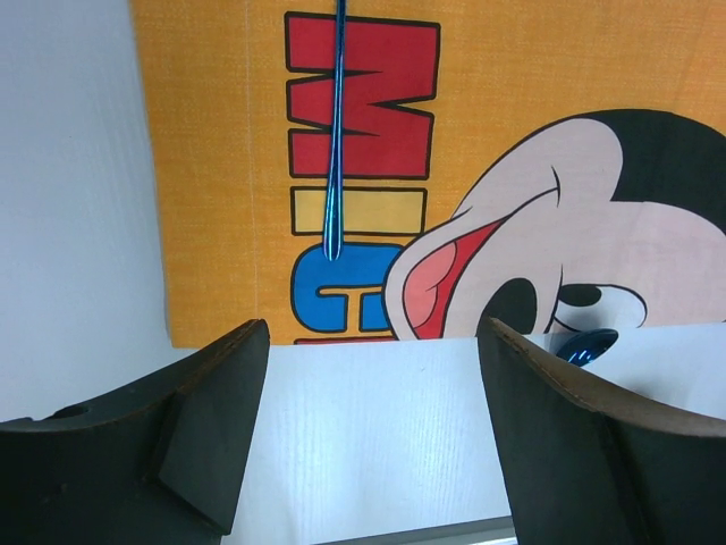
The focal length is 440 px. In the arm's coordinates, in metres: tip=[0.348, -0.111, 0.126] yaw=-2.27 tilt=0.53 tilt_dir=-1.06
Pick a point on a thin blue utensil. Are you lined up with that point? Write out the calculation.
Thin blue utensil: pixel (334, 198)
Going straight down, the gripper lands at: (335, 238)
Offset right in the image ≈ -0.001 m
Offset up in the image ≈ 0.023 m
Image right, in the arm's axes = (cos(yaw), sin(yaw)) = (cos(-2.27), sin(-2.27)) = (-0.644, -0.765)
Image up, in the arm's axes = (-sin(yaw), cos(yaw)) = (0.765, -0.644)
Move = offset right × image right + offset up × image up = -0.001 × (-0.644, -0.765) + 0.023 × (0.765, -0.644) = (0.018, -0.014) m
New position = tip + move = (0.348, -0.111) + (0.018, -0.014) = (0.366, -0.125) m
Distance to move = √(0.018² + (-0.014)²) = 0.023 m
Lined up (within 0.02 m)? 0.023 ≥ 0.02, so no
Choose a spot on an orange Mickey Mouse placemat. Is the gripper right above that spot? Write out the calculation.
Orange Mickey Mouse placemat: pixel (535, 170)
Going straight down, the gripper lands at: (335, 238)
Offset right in the image ≈ 0.115 m
Offset up in the image ≈ 0.033 m
Image right, in the arm's axes = (cos(yaw), sin(yaw)) = (cos(-2.27), sin(-2.27)) = (-0.644, -0.765)
Image up, in the arm's axes = (-sin(yaw), cos(yaw)) = (0.765, -0.644)
Move = offset right × image right + offset up × image up = 0.115 × (-0.644, -0.765) + 0.033 × (0.765, -0.644) = (-0.049, -0.109) m
New position = tip + move = (0.348, -0.111) + (-0.049, -0.109) = (0.299, -0.220) m
Distance to move = √((-0.049)² + (-0.109)²) = 0.120 m
Lined up (within 0.02 m)? 0.120 ≥ 0.02, so no
